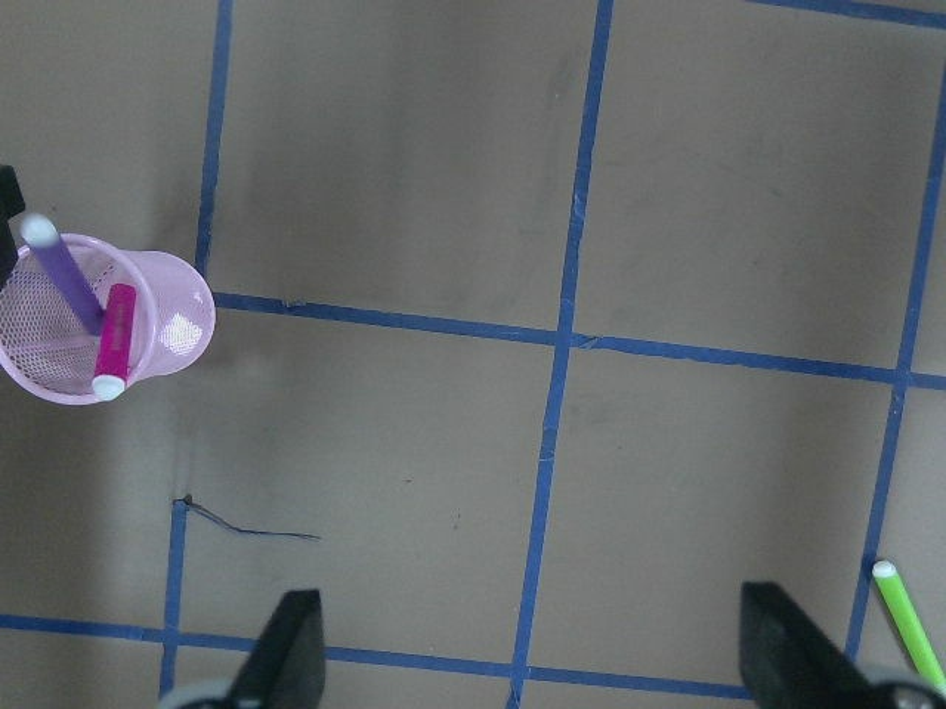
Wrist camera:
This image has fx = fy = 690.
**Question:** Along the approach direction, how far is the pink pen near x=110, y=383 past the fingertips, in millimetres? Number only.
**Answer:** 196

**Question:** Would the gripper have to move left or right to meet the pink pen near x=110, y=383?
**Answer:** left

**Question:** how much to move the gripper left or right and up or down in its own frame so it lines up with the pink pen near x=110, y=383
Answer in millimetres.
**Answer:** 201 to the left; 21 up

